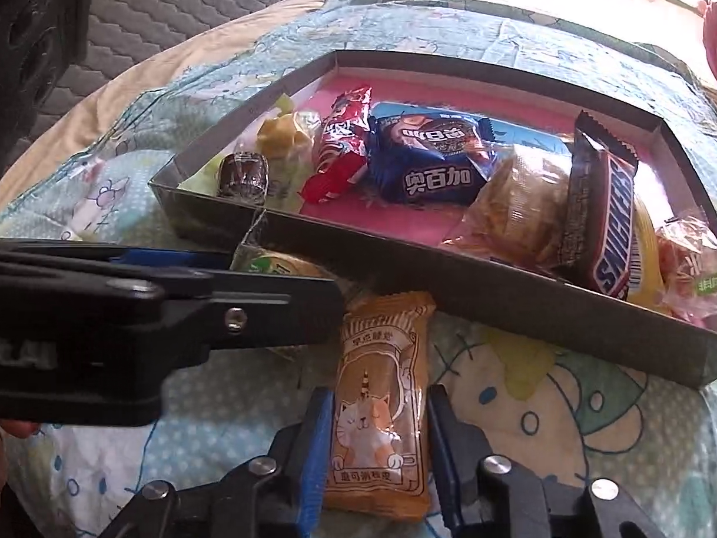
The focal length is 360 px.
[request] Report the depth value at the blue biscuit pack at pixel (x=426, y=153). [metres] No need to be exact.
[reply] Approximately 0.16 m.
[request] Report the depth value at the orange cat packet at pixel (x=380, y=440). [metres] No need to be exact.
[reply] Approximately 0.10 m.
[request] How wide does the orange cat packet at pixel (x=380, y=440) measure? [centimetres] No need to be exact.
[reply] About 3 cm across.
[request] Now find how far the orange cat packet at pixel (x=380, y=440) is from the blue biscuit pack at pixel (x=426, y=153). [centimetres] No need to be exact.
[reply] Somewhere around 13 cm.
